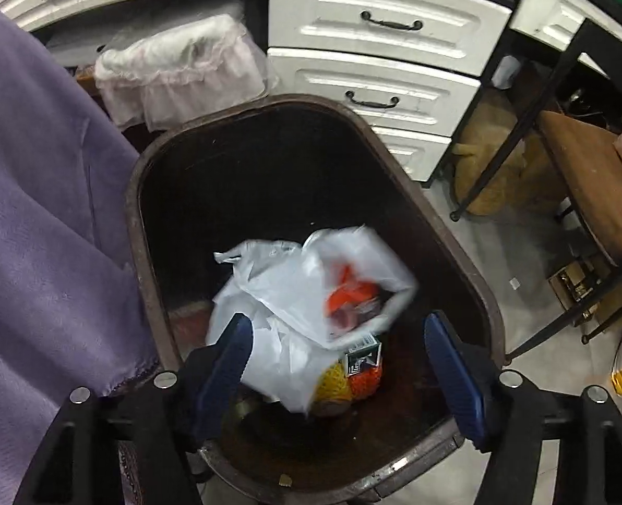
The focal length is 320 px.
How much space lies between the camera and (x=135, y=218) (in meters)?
0.204

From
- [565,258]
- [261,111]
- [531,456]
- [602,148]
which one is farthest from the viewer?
[565,258]

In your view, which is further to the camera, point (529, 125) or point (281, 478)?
point (529, 125)

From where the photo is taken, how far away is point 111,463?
0.165 feet

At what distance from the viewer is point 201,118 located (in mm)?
250

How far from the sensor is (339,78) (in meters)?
0.550

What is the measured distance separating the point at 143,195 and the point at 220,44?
0.395 metres

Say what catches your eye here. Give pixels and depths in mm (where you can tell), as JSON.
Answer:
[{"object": "white plastic bag", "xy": [307, 281], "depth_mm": 339}, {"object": "yellow net", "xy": [333, 380]}, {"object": "purple cloth", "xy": [10, 208]}, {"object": "small green carton", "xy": [363, 354], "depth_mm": 340}, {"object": "dark brown trash bin", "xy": [453, 249], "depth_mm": 208}]

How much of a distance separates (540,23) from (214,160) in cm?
62.9

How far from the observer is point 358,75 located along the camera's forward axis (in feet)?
1.765

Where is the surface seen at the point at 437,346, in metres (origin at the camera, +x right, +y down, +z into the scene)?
(0.041, 0.032, 0.096)

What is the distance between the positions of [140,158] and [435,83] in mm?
553

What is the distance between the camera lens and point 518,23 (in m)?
0.384

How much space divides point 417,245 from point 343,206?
0.391 ft

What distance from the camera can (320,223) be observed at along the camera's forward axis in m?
0.413

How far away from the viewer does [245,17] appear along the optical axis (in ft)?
1.501

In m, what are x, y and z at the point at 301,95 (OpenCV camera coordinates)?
(-0.011, -0.143, 0.267)

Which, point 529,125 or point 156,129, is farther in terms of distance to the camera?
point 156,129
